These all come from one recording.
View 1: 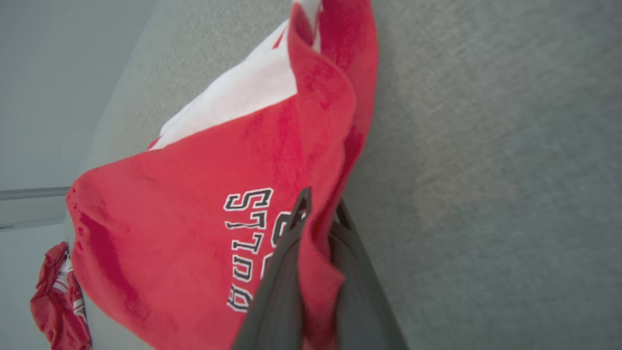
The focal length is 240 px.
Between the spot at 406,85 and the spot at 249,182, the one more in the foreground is the spot at 406,85.
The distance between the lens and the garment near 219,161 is 14.1 cm.
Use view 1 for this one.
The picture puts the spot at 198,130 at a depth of 15.4 cm.
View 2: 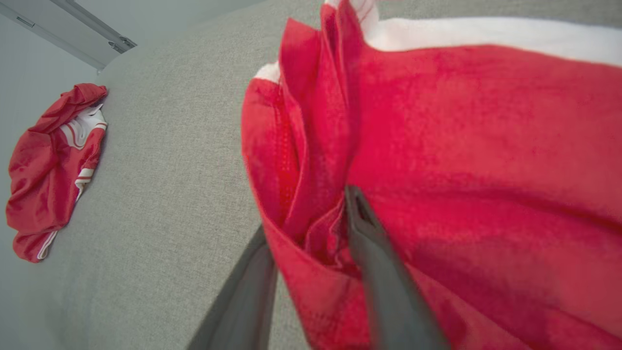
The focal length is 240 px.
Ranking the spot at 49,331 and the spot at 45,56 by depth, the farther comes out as the spot at 45,56.
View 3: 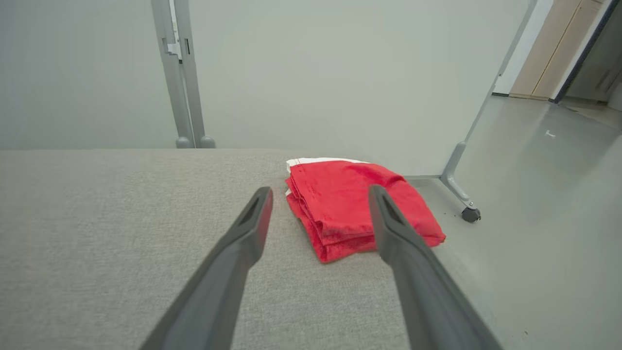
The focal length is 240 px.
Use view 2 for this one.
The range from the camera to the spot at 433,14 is 17.1 cm.
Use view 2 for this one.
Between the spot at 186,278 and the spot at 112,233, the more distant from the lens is the spot at 112,233.
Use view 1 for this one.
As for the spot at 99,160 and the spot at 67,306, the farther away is the spot at 67,306.
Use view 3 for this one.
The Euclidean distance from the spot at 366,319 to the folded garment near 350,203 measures 11.9 cm.
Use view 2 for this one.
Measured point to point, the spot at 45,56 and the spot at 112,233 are 79.6 cm apart.
